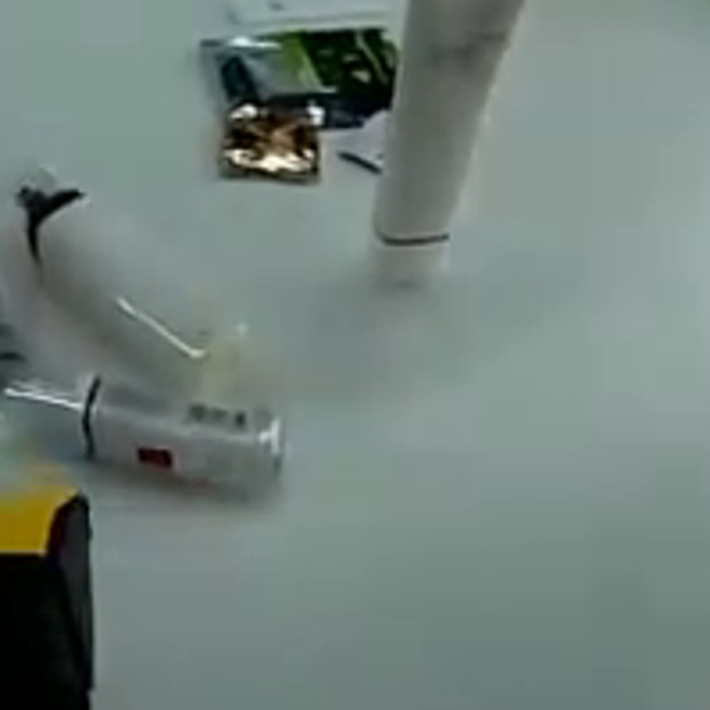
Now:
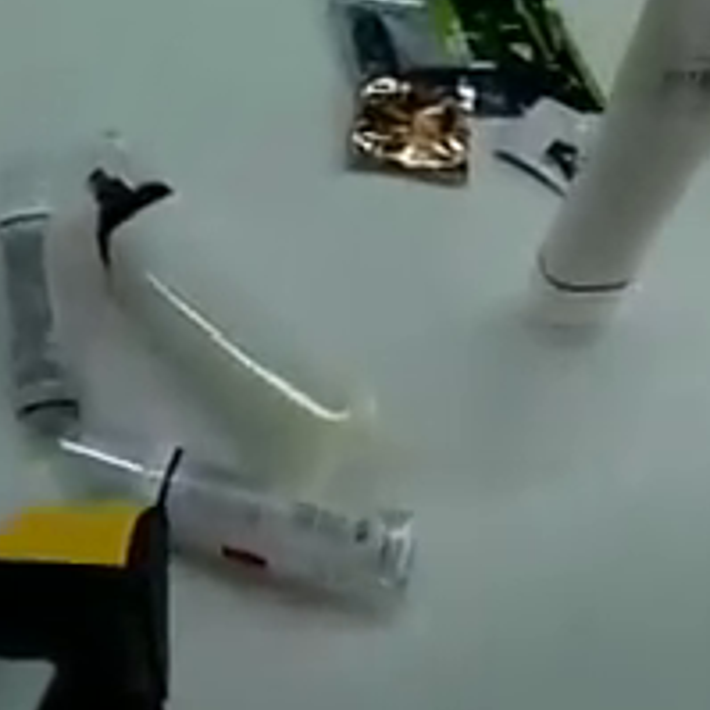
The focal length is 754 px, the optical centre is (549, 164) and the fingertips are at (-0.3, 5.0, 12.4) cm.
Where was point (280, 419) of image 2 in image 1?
[171, 359]
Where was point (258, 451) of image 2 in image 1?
[158, 379]
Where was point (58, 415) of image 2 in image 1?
[7, 366]
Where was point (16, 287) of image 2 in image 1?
out of view
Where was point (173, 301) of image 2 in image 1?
[88, 278]
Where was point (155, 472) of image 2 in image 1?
[78, 404]
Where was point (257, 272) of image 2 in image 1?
[153, 258]
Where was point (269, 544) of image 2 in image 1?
[173, 445]
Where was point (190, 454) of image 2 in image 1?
[107, 382]
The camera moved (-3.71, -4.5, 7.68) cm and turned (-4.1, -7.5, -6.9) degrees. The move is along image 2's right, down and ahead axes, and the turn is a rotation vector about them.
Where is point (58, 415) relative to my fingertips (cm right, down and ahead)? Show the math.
Match in image 1: (7, 366)
Lens distortion: too large to triangulate
Depth: about 20.6 cm
Right of the camera: about -16.7 cm
Down from the camera: about 8.5 cm
Offset = (right, down, depth) - fingertips = (-16.7, 8.5, 20.6) - (-0.3, 5.0, 12.4) = (-16.4, 3.5, 8.2) cm
Between the fingers? no
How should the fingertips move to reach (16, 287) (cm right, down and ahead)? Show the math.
Match in image 1: out of view, so can't triangulate
Depth: about 22.4 cm
Right of the camera: about -19.6 cm
Down from the camera: about 4.5 cm
Offset = (right, down, depth) - fingertips = (-19.6, 4.5, 22.4) - (-0.3, 5.0, 12.4) = (-19.3, -0.5, 10.0) cm
Between the fingers? no
